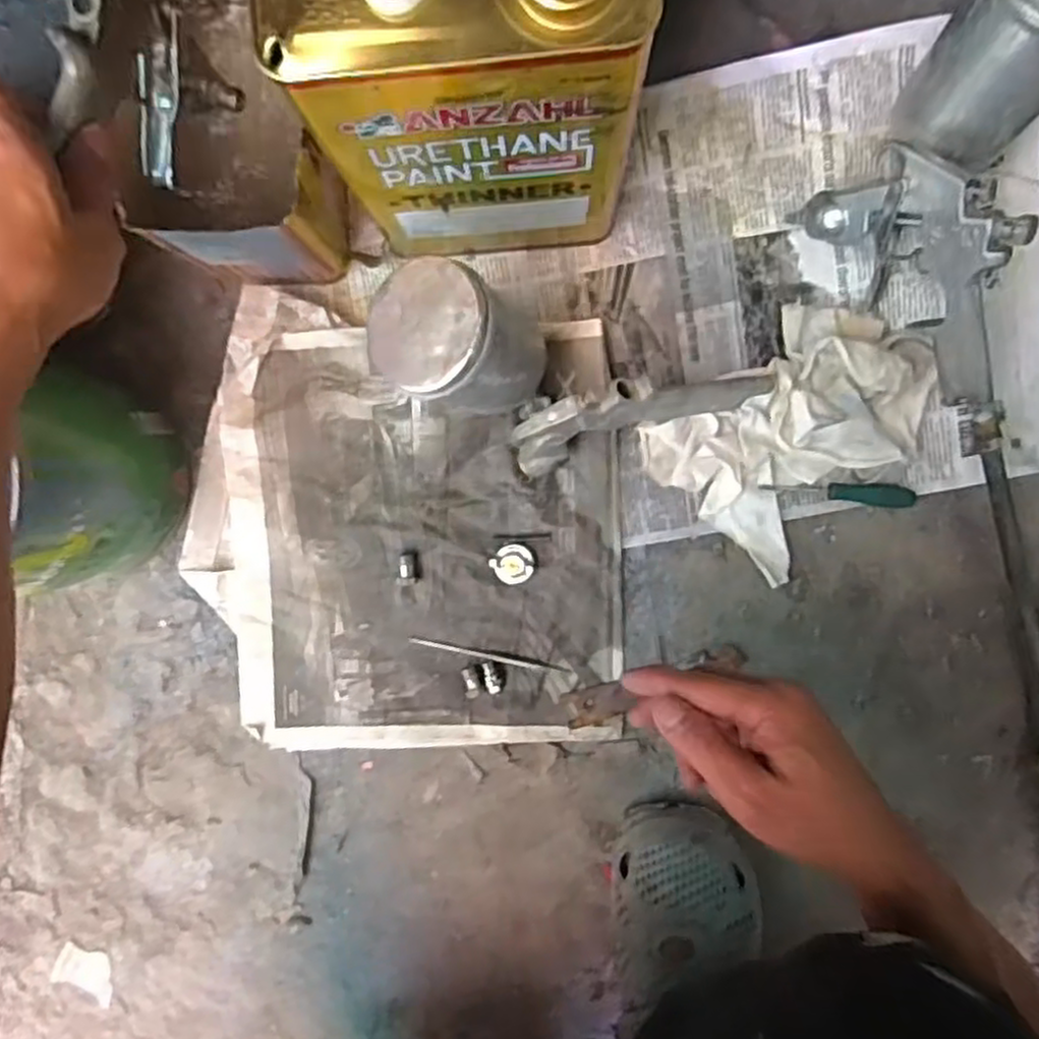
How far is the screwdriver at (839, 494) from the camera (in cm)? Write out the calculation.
Edge pixels: (762, 486), (918, 499)
Real size across the view ≈ 11.6 cm
Size in the image = sqrt((918 - 762)^2 + (499 - 486)^2) = 157 px
Focal length ≈ 750 px
Depth = focal length * real size / size in the image = 750 * 11.6 / 157 = 55.4 cm
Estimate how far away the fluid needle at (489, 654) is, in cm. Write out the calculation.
Edge pixels: (408, 642), (571, 670)
Real size across the view ≈ 13.1 cm
Size in the image = sqrt((571 - 408)^2 + (670 - 642)^2) = 165 px
Depth = focal length * real size / size in the image = 750 * 13.1 / 165 = 59.5 cm
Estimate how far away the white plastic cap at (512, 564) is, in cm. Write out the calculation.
Edge pixels: (487, 563), (536, 563)
Real size across the view ≈ 3.8 cm
Size in the image = 536 - 487 = 49 px
Depth = focal length * real size / size in the image = 750 * 3.8 / 49 = 58.2 cm
